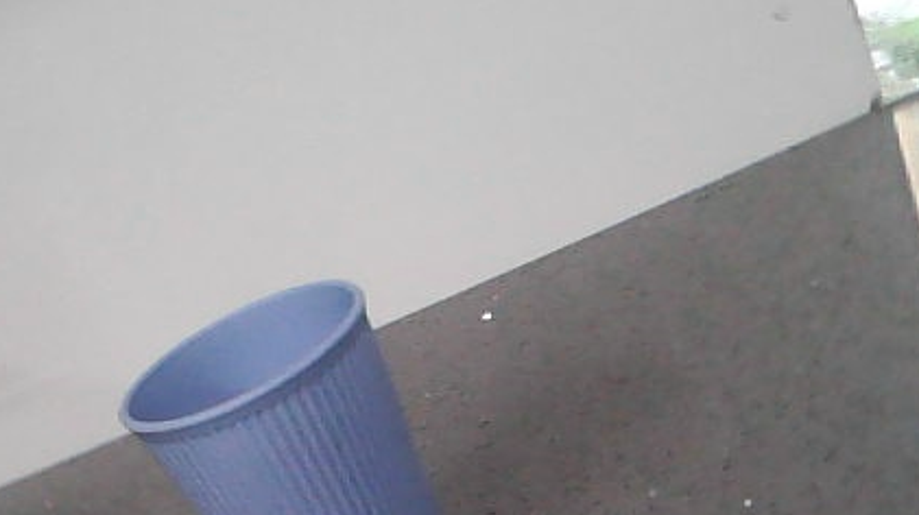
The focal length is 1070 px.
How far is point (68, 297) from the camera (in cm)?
60.3
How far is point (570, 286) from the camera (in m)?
0.532
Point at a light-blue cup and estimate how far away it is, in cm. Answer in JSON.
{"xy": [271, 415], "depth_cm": 28.8}
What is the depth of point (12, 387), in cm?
62.4
